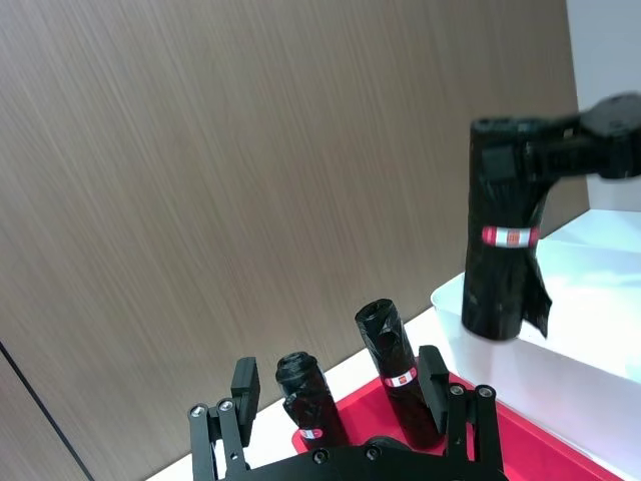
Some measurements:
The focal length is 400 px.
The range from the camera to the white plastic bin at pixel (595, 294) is 49.1 cm.
